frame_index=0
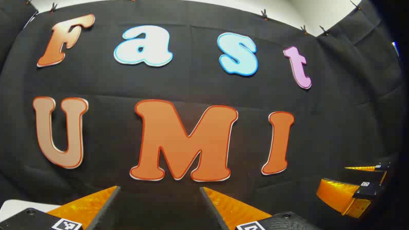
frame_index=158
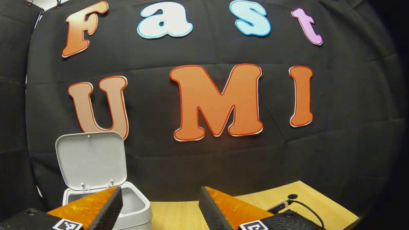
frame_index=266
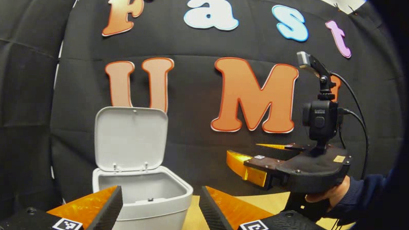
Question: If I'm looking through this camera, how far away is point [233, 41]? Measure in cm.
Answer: approx. 70.9 cm

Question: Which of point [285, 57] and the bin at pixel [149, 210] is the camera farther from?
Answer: point [285, 57]

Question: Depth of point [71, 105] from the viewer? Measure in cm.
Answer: approx. 66.6 cm

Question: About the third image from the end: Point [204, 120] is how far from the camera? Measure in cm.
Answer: approx. 63.5 cm

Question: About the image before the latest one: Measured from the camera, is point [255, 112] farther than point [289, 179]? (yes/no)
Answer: no

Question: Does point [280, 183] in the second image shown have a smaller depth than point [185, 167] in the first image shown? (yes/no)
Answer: no

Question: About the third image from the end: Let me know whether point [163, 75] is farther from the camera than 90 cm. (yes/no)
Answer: no

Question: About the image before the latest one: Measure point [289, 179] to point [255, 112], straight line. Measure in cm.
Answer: approx. 55.4 cm

